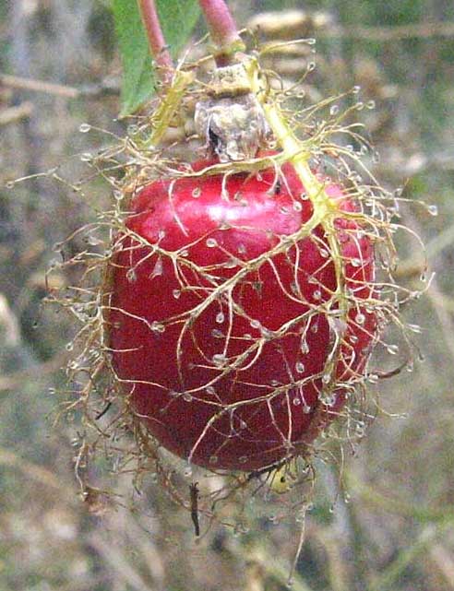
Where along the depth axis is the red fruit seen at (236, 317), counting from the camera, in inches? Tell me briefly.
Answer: The z-distance from the camera to the red fruit seen at (236, 317) is 5.0 inches.
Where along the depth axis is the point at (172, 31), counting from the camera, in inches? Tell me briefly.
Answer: The z-distance from the camera to the point at (172, 31) is 6.0 inches.
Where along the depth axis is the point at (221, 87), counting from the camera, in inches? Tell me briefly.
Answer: The z-distance from the camera to the point at (221, 87) is 5.3 inches.
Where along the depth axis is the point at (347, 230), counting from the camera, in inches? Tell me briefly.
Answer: The z-distance from the camera to the point at (347, 230) is 5.1 inches.
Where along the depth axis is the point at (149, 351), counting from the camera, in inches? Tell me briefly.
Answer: The z-distance from the camera to the point at (149, 351) is 5.1 inches.
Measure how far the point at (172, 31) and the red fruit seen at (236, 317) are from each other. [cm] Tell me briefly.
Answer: The distance from the point at (172, 31) to the red fruit seen at (236, 317) is 4.1 centimeters.
